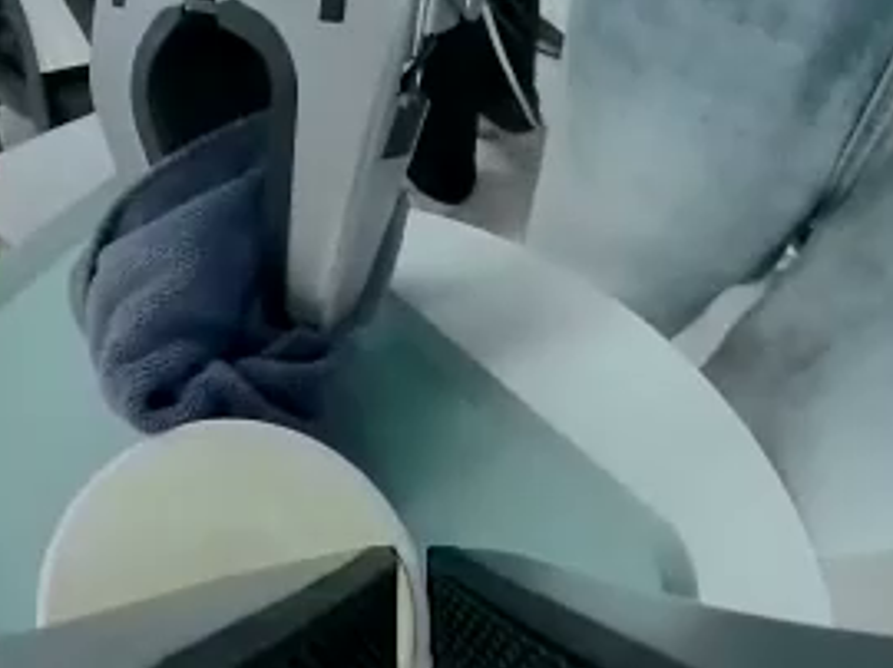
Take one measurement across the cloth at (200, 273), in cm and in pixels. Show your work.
Physical size ~ 7.0 cm
Opposite edges: (110, 215), (338, 363)
Apparent size = sqrt((338 - 110)**2 + (363 - 215)**2) = 272 px
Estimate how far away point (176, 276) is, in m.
0.11
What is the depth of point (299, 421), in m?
0.13
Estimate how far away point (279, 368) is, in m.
0.12
